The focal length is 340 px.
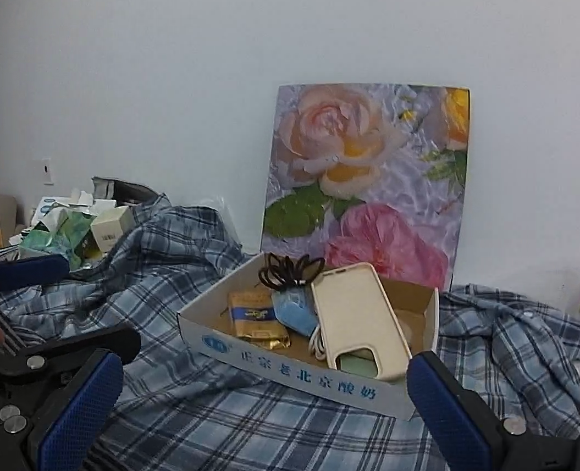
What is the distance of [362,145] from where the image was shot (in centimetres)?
45.7

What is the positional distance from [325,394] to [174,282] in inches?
9.80

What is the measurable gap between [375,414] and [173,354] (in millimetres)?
208

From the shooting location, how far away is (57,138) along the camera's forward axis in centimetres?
82.9

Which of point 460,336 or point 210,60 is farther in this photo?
point 210,60

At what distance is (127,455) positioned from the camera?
190 millimetres

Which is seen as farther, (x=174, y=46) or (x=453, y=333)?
(x=174, y=46)

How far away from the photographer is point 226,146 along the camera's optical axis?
1.941 ft

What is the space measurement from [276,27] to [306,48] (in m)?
0.07

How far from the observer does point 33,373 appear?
83 millimetres

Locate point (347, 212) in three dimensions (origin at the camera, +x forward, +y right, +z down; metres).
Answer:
(0.470, 0.081, -0.033)

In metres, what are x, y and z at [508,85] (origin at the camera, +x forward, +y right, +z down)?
(0.372, 0.313, -0.215)

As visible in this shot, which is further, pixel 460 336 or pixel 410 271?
pixel 410 271

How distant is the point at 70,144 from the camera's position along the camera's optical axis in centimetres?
80.4

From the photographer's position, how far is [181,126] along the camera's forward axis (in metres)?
0.62

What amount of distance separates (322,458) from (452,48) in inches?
20.26

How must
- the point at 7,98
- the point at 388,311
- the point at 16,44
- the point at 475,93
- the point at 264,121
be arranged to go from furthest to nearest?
the point at 7,98 > the point at 16,44 > the point at 264,121 > the point at 475,93 > the point at 388,311

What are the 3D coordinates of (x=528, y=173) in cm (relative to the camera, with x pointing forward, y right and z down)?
(39.4, 34.6, -9.3)

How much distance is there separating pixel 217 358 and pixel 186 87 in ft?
1.70

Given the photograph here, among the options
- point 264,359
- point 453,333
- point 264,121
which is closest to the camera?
point 264,359

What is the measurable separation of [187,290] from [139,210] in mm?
271

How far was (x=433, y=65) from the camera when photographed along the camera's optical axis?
412mm

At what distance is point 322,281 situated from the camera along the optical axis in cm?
36.7
